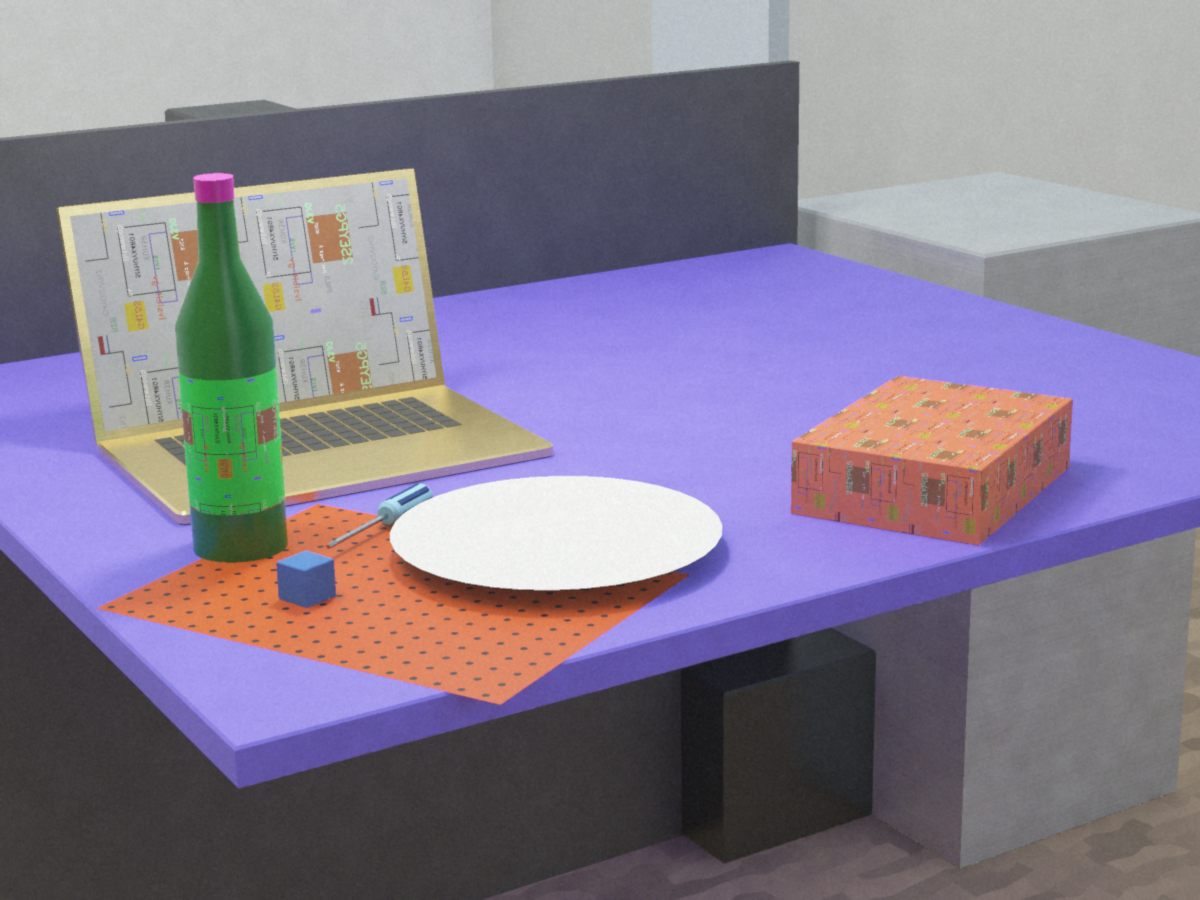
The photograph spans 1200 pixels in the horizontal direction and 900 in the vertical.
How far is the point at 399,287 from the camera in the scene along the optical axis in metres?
2.038

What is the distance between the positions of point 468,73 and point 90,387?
327.2 centimetres

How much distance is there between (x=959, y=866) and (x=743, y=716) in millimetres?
363

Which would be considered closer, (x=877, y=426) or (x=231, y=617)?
(x=231, y=617)

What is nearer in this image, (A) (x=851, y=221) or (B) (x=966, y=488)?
(B) (x=966, y=488)

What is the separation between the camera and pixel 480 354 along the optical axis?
222.1 cm

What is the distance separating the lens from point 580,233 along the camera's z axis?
8.413ft

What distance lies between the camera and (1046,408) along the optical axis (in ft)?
5.797

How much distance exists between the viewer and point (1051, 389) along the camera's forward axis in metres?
2.053

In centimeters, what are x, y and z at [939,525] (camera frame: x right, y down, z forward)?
(27.2, 6.1, 164.3)

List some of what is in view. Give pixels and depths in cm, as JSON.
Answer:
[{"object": "block", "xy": [306, 579], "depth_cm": 152.2}, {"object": "laptop", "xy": [327, 338], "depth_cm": 200.3}]

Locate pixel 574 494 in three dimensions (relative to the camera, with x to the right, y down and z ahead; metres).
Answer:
(-0.022, 0.038, 1.731)

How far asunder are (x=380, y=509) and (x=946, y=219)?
4.245 feet

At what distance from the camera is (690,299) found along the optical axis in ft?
8.028

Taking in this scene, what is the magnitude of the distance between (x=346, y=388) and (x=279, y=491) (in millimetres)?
392

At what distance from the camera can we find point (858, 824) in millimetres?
2929

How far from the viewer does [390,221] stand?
2.033 metres

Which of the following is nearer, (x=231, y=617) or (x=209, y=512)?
(x=231, y=617)
